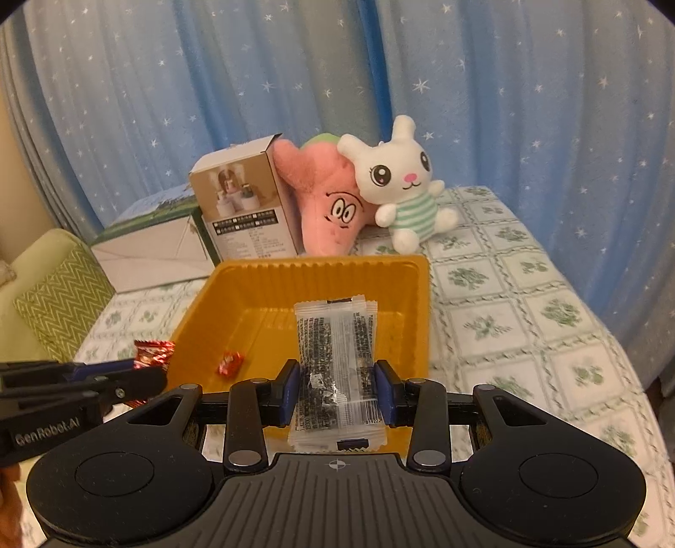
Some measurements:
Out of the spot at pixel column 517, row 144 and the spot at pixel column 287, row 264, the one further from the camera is the spot at pixel column 517, row 144.
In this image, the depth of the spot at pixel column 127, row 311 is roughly 48.8cm.
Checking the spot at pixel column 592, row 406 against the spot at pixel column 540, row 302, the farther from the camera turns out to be the spot at pixel column 540, row 302.
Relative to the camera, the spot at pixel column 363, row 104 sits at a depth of 50.8cm.
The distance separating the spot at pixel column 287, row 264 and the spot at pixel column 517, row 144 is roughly 54.6cm.
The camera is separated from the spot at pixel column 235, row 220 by 46.3cm.
